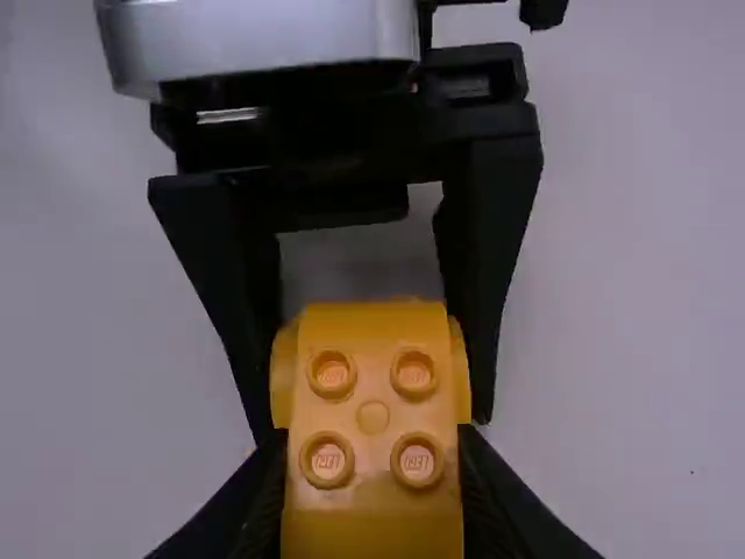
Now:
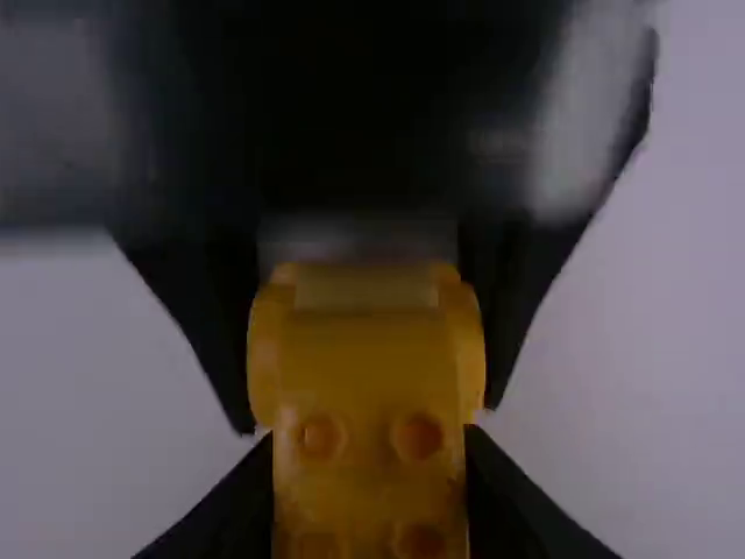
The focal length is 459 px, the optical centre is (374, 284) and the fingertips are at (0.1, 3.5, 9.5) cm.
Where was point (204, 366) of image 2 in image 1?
[234, 374]
